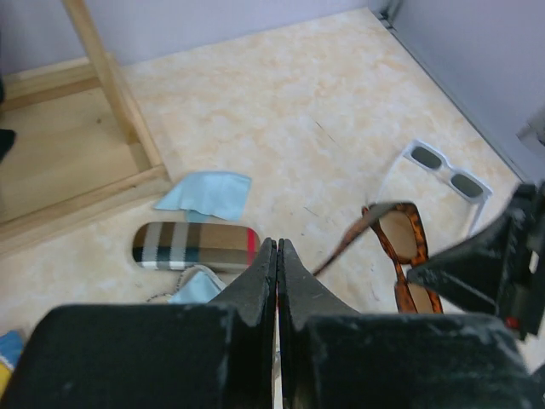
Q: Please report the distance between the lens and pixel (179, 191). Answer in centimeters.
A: 46.4 cm
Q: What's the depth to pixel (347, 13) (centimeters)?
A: 70.6 cm
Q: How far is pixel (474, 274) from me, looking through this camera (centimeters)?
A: 25.2 cm
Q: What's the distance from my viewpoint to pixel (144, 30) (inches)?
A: 20.9 in
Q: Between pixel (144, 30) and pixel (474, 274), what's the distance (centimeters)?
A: 56.8 cm
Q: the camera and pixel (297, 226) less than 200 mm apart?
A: No
